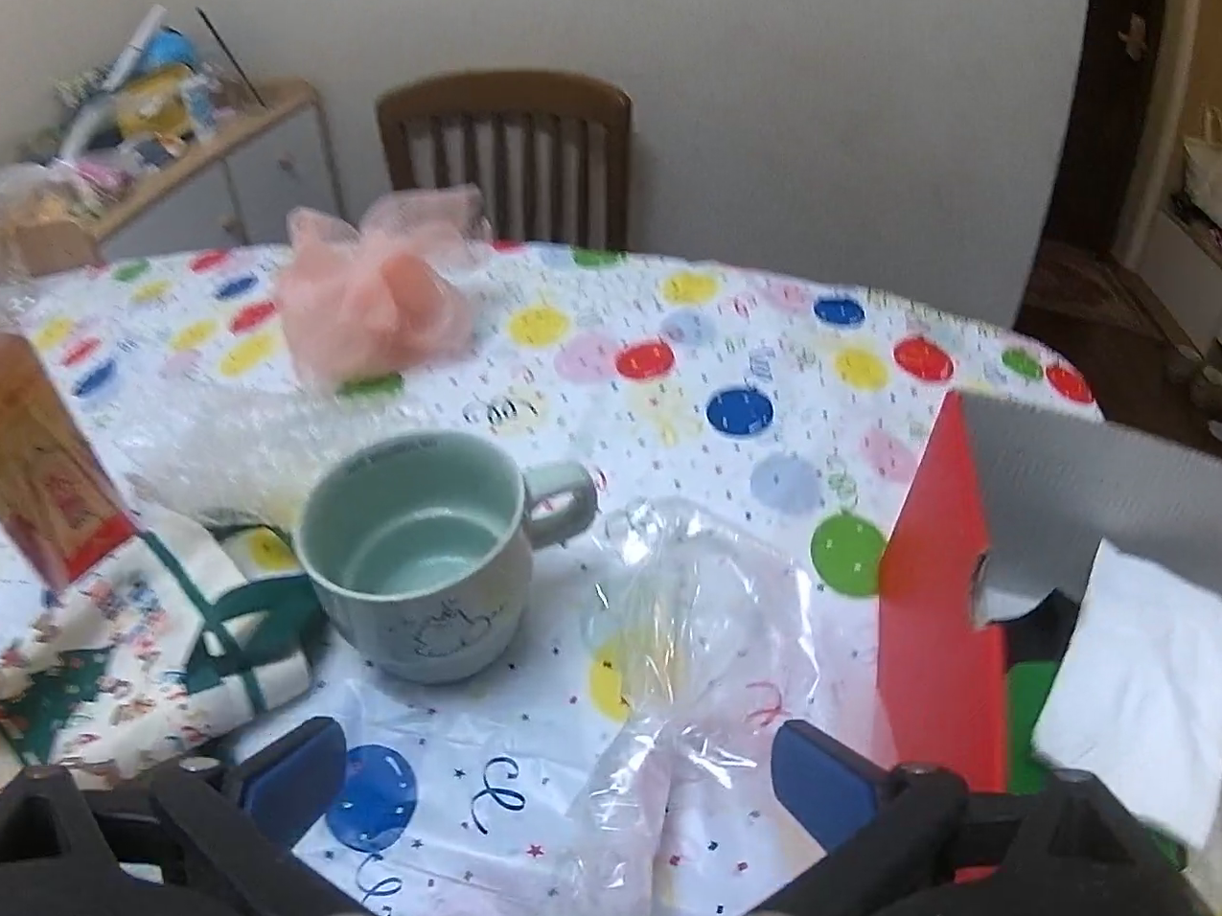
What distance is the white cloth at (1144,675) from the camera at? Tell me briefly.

In this image, the depth of the white cloth at (1144,675) is roughly 19.5 cm.

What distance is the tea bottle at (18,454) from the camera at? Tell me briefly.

In this image, the depth of the tea bottle at (18,454) is roughly 25.4 cm.

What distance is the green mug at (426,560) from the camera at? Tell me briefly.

In this image, the depth of the green mug at (426,560) is roughly 31.2 cm.

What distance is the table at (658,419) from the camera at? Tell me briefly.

In this image, the depth of the table at (658,419) is roughly 39.2 cm.

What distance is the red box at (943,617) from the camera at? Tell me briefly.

In this image, the depth of the red box at (943,617) is roughly 20.8 cm.

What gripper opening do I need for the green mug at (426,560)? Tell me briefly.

The breadth of the green mug at (426,560) is about 9.3 cm.

